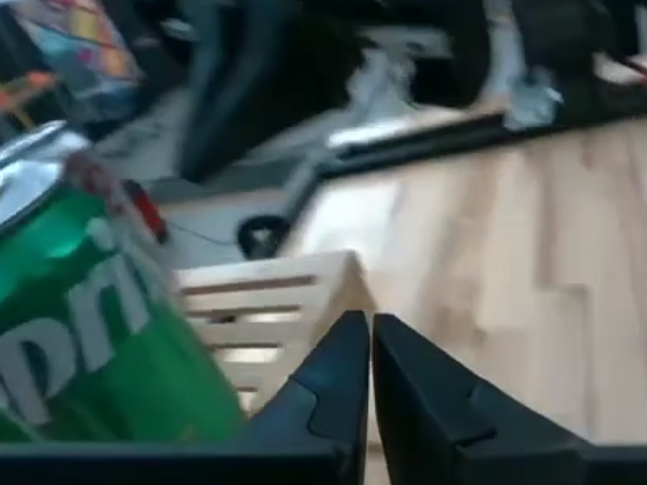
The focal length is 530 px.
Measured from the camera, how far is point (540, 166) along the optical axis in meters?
0.598

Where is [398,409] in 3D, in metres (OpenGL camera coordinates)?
(0.011, -0.026, -0.081)

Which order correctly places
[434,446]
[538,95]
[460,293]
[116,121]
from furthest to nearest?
[116,121], [538,95], [460,293], [434,446]

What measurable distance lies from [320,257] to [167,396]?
13.8 cm

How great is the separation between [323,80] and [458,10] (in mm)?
67

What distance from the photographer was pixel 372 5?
0.204 metres

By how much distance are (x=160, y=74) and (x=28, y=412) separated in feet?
17.852

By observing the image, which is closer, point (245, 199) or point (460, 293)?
point (460, 293)

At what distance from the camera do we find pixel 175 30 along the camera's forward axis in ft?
0.902

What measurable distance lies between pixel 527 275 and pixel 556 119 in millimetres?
270

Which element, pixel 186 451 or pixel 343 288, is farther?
pixel 343 288

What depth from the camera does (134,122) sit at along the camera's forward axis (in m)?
4.979

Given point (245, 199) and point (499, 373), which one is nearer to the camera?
point (499, 373)

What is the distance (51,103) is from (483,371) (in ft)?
14.287

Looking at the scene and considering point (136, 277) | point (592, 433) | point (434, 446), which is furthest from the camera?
point (592, 433)

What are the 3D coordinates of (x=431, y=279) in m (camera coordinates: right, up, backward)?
(0.105, -0.036, -0.516)

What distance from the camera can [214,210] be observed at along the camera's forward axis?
306.4 centimetres

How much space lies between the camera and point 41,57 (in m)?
4.444

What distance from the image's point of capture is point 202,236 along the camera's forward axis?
283.0cm

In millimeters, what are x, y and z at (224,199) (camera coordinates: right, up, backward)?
(-592, 257, -3146)

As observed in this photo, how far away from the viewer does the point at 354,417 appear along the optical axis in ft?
0.208

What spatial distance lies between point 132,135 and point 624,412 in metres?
5.245

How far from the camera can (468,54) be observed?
188mm
